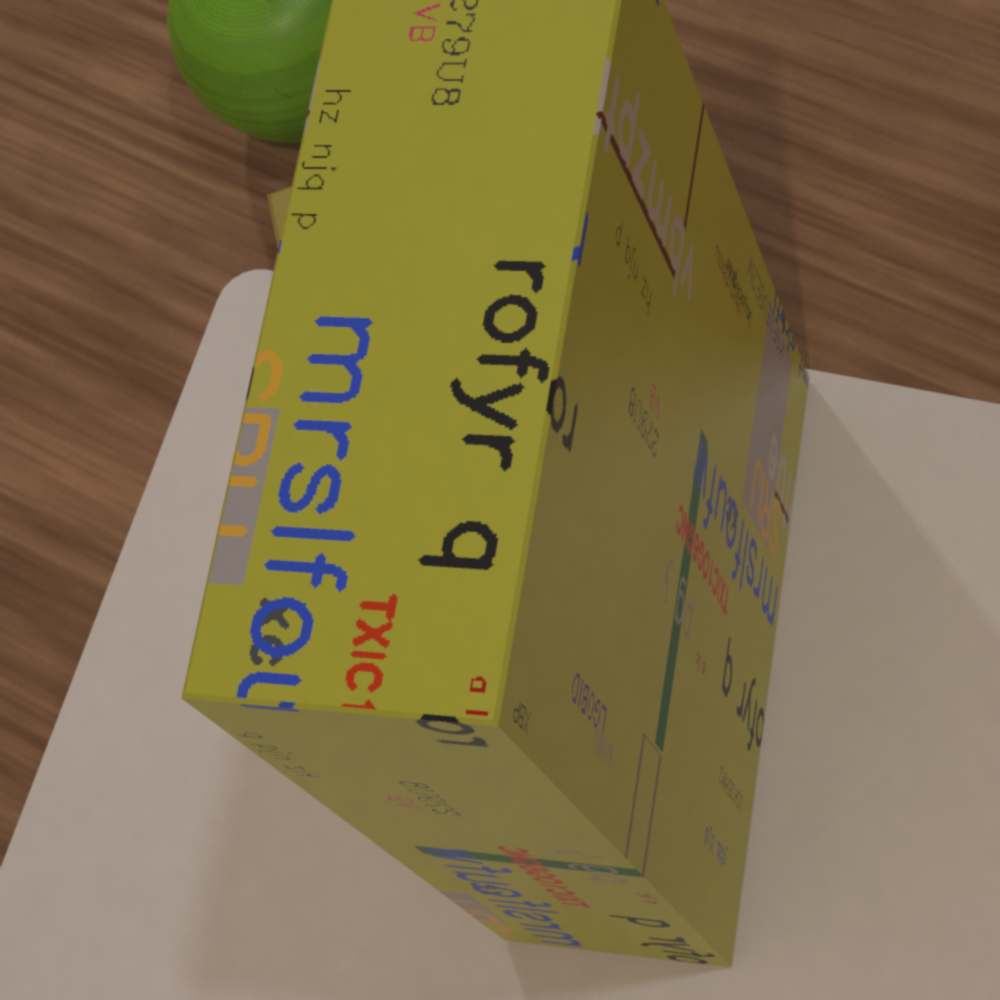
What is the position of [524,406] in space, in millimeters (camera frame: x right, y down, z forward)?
(4, -16, 413)

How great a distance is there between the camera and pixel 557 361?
0.415 meters

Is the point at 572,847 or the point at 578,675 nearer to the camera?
the point at 578,675

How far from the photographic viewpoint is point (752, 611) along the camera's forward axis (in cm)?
57.7

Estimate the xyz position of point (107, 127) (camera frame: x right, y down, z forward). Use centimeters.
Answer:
(-11.8, -11.2, 72.5)

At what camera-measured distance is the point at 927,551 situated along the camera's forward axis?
60.2 cm

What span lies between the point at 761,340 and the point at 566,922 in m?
0.144

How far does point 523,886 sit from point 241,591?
0.136 m

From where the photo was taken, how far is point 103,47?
2.419ft

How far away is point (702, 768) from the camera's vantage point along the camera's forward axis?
536 millimetres

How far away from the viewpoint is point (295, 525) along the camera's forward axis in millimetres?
417

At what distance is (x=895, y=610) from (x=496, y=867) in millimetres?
144

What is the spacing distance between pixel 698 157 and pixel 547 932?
191 millimetres

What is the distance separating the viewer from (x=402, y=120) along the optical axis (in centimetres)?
44.2

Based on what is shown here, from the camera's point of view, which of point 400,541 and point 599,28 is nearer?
point 400,541

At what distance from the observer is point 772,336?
0.581m

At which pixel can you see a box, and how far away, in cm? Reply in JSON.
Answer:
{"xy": [515, 475], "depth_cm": 40.9}

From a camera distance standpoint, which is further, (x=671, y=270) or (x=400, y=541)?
(x=671, y=270)
